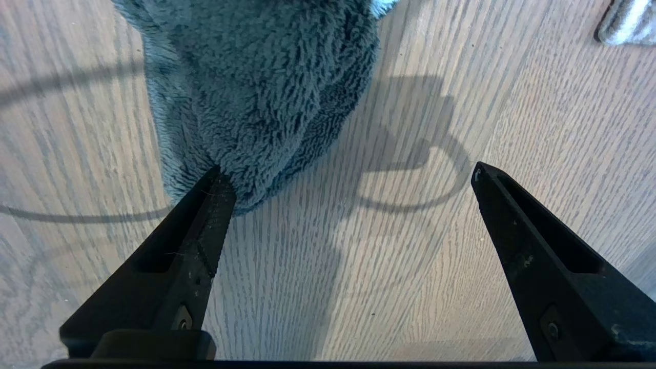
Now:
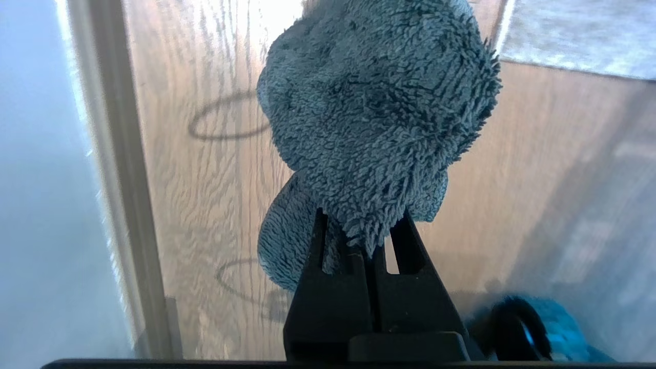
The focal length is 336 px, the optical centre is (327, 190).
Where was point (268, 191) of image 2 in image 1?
hidden
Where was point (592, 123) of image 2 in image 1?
out of view
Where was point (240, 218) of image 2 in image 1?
hidden
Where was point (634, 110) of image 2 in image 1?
out of view
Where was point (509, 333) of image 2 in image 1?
out of view
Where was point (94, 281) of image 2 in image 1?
out of view
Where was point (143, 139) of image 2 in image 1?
out of view
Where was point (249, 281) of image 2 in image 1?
out of view
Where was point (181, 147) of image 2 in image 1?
out of view
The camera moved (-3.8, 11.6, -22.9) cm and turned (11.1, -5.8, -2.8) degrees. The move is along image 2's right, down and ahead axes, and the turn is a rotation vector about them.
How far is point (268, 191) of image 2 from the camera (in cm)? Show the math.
Same point in image 1: hidden, so can't triangulate
Estimated depth ≈ 45.3 cm
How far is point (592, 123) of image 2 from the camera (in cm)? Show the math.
Same point in image 1: out of view, so can't triangulate
Estimated depth ≈ 41.6 cm
